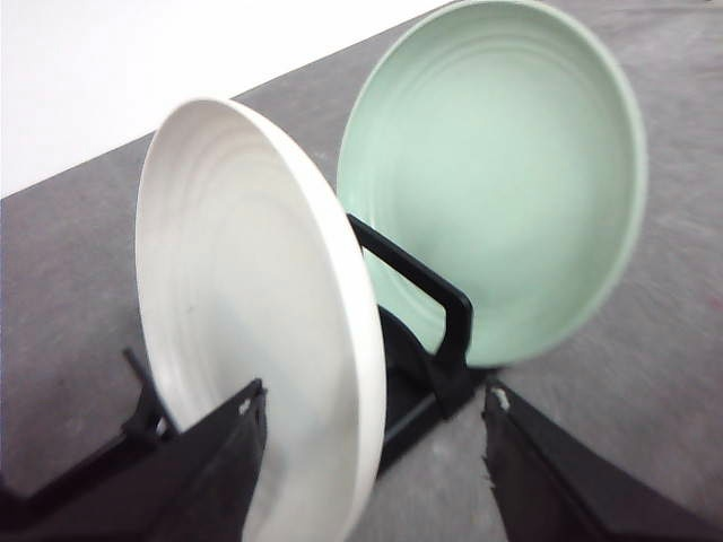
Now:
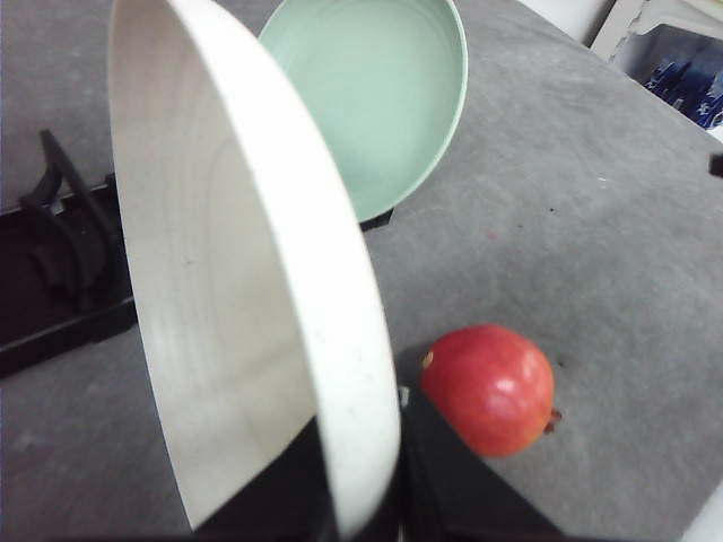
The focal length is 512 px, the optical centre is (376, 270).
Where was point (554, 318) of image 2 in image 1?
out of view
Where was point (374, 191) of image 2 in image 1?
[535, 301]
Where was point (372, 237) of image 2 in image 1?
[543, 351]
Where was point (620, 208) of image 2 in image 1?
out of view
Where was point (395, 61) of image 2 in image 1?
[516, 124]
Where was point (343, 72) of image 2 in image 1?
[450, 157]
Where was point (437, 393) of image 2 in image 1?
out of view
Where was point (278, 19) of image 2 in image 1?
[356, 122]
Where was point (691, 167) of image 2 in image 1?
out of view
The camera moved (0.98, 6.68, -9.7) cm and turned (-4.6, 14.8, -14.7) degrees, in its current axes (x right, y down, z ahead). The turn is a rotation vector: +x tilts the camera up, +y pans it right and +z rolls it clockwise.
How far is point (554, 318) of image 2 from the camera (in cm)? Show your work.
Same point in image 1: out of view, so can't triangulate
Estimated depth ≈ 42.6 cm
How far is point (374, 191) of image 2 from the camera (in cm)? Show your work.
Same point in image 1: (535, 301)
Lens distortion: small
Without the rotation = (535, 301) rotated by (4.6, -14.8, 14.7) degrees = (392, 281)
Parallax in y = 281 − 191 = 90 px
Pixels from centre = 281 − 270 = 11 px
Depth = (focal length × move down − pixels from centre × move ahead) ÷ parallax = (512 × 6.68 − 11 × (-9.7)) ÷ 90 = (3420.16 − (-106.7)) ÷ 90 = 3526.86 ÷ 90 = 39.2 cm
